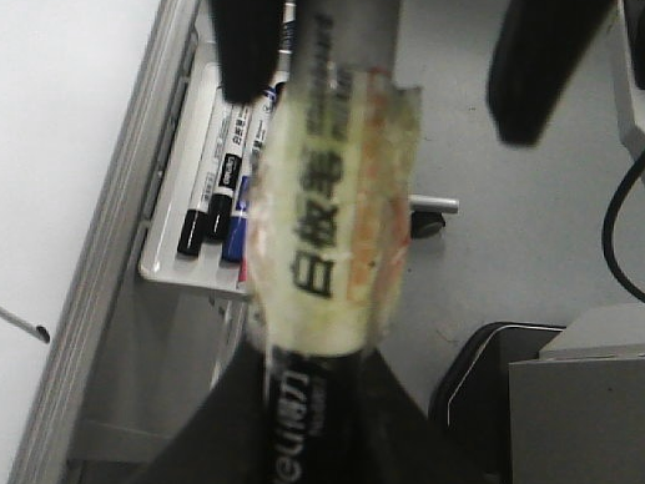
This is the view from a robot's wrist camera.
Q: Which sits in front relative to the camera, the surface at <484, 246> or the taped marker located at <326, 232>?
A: the taped marker located at <326, 232>
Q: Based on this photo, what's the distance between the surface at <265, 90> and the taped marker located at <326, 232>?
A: 22 millimetres
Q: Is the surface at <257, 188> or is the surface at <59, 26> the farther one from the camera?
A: the surface at <59, 26>
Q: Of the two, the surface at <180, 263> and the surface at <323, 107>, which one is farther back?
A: the surface at <180, 263>
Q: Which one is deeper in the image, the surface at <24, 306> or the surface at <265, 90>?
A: the surface at <24, 306>
